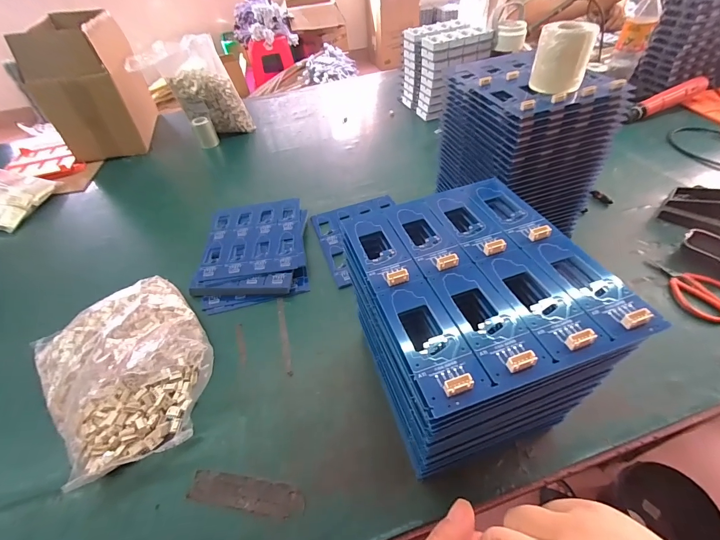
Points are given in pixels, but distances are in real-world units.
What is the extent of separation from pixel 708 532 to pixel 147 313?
49.63 inches

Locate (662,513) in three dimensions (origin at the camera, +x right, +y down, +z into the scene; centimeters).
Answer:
(78.9, 63.6, 88.2)

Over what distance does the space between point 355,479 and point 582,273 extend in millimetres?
308

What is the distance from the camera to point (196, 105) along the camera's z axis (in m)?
0.808

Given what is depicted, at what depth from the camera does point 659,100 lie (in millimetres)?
782

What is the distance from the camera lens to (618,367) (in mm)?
402

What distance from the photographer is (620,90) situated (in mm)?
409

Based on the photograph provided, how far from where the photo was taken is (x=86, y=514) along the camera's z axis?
1.168 feet

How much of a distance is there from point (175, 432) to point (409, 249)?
34.8cm

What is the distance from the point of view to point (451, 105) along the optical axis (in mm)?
506

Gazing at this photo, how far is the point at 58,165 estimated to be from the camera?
0.812m

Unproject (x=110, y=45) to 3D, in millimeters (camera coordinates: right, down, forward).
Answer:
(-571, -515, 773)

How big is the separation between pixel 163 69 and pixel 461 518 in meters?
0.942

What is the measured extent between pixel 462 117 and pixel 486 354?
40.5 cm

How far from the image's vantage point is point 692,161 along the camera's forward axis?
673 millimetres

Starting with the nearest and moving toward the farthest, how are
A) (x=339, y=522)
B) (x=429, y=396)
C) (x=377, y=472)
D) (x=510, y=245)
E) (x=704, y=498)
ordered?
(x=429, y=396) < (x=510, y=245) < (x=339, y=522) < (x=377, y=472) < (x=704, y=498)

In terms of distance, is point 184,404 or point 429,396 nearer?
point 429,396

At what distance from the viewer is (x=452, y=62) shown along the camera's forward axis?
794 mm

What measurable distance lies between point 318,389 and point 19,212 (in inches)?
29.40

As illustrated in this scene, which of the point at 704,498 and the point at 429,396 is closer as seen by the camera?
the point at 429,396

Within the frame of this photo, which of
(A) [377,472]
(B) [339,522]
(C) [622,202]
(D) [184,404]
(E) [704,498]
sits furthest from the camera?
(E) [704,498]

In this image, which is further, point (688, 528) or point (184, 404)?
point (688, 528)

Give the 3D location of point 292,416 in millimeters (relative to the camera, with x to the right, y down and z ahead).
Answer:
(-80, 174, 402)
